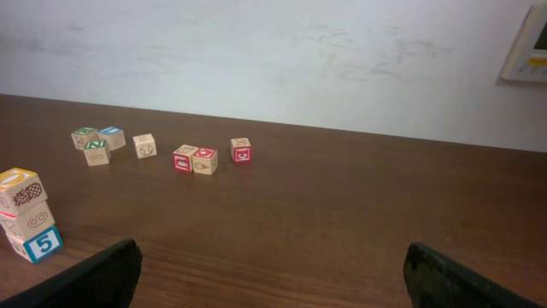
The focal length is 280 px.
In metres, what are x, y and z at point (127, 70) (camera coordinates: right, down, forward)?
(-0.327, -0.188, 0.629)

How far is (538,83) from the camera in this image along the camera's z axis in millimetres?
505

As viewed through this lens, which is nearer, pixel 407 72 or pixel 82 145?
pixel 82 145

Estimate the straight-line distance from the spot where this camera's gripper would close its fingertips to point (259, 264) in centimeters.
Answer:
21.8

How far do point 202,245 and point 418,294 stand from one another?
26.7cm

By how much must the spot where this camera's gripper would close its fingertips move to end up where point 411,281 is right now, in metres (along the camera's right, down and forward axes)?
(0.047, 0.007, -0.004)

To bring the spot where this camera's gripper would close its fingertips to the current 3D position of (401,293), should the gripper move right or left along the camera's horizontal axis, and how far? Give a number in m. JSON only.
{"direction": "right", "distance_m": 0.130}

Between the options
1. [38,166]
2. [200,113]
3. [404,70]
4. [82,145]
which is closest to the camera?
[38,166]

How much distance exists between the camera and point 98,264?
7.3 centimetres

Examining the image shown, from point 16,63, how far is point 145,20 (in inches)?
14.72

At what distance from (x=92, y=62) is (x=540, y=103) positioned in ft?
3.067

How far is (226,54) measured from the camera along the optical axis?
0.577m

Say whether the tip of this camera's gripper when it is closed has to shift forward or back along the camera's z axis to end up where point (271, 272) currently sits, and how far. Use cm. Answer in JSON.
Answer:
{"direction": "forward", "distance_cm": 19.3}

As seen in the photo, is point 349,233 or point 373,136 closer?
point 349,233

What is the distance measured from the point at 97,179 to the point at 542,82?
0.779m

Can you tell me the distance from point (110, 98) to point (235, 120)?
0.316 meters

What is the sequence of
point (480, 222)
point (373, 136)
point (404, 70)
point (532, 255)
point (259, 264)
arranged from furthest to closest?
1. point (373, 136)
2. point (404, 70)
3. point (480, 222)
4. point (532, 255)
5. point (259, 264)

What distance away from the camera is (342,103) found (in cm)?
58.9

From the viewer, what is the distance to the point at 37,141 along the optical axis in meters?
0.503

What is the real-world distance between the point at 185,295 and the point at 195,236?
0.075 metres

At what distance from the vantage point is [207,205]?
14.78 inches

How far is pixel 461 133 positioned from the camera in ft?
1.892

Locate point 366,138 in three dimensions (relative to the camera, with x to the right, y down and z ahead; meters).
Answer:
(0.202, -0.032, 0.589)

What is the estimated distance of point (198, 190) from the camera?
0.403m

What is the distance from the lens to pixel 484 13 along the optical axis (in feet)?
1.530

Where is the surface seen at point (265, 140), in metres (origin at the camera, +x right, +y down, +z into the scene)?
(-0.011, -0.025, 0.552)
